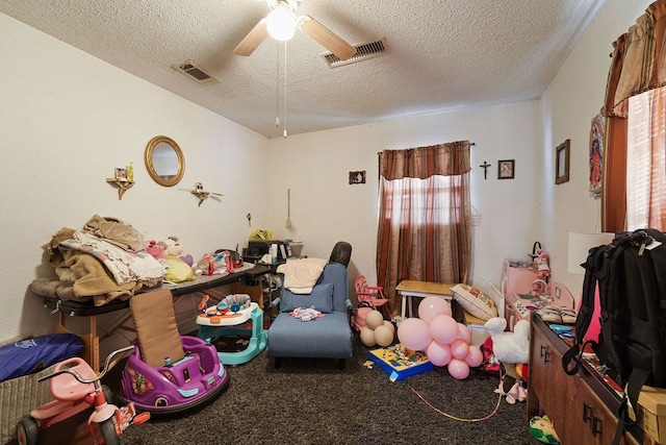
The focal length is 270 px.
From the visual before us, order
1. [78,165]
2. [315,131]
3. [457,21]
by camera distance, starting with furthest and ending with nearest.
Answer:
[315,131] → [78,165] → [457,21]

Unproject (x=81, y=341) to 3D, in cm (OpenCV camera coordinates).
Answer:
(-171, 81, 186)

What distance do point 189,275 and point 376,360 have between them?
1.88 meters

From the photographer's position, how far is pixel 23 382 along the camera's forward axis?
1553 millimetres

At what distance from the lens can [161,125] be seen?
284 cm

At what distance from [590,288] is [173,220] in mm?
3363

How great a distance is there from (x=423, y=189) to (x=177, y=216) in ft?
9.54

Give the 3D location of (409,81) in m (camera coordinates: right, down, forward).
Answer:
(0.74, -1.36, 2.65)

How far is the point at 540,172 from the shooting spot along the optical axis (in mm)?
2990

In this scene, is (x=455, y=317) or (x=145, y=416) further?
(x=455, y=317)

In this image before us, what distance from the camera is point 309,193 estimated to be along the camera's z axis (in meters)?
4.19

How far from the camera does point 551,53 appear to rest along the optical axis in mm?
2199

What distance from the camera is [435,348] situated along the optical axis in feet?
7.72

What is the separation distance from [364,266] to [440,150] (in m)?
1.81

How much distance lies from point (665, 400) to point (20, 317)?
11.0ft

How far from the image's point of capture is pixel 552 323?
61.5 inches

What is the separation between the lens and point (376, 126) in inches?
148

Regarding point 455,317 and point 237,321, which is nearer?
point 237,321

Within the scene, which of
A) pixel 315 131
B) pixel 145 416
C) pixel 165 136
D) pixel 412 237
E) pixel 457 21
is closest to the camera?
pixel 145 416

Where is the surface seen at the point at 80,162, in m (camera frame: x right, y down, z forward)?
(-2.05, -0.49, 2.22)

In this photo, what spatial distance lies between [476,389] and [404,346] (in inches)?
25.2

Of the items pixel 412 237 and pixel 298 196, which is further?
pixel 298 196

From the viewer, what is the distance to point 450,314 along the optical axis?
2.67m
